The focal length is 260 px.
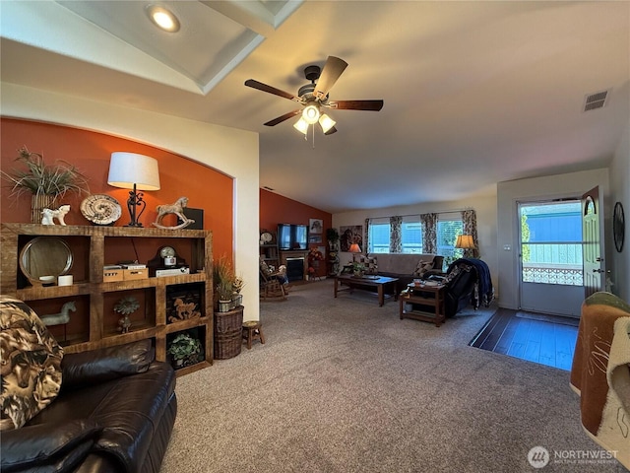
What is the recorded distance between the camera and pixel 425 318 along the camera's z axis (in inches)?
161

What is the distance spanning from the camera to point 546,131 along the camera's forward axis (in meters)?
3.32

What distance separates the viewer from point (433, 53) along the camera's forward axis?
203 cm

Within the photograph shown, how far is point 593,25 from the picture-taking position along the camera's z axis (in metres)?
1.84

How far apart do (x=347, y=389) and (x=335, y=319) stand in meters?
2.03

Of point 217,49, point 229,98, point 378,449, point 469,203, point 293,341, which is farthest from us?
point 469,203

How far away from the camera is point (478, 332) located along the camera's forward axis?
12.0 feet

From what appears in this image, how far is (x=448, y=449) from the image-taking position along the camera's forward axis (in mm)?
1620

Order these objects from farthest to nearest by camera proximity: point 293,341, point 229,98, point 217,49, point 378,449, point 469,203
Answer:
point 469,203, point 293,341, point 229,98, point 217,49, point 378,449

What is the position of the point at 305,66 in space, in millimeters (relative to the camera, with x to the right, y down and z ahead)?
(-77, -1400, 2158)

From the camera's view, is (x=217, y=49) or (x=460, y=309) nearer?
(x=217, y=49)

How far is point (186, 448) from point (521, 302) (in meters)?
5.68

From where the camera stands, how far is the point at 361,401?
2104mm

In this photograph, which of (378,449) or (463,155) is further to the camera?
(463,155)

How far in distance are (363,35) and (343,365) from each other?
9.42ft

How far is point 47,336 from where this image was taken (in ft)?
5.08

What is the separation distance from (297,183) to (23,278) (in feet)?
17.7

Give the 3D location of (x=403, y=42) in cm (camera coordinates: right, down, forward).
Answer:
(64, -140, 189)

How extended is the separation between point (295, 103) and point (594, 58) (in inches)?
102

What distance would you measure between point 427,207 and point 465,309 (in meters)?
3.35

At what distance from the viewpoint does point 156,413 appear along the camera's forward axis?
1.36 m

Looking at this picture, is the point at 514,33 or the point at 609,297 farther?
the point at 514,33

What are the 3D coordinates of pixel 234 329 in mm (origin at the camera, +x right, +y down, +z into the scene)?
(-893, 1035, 2912)
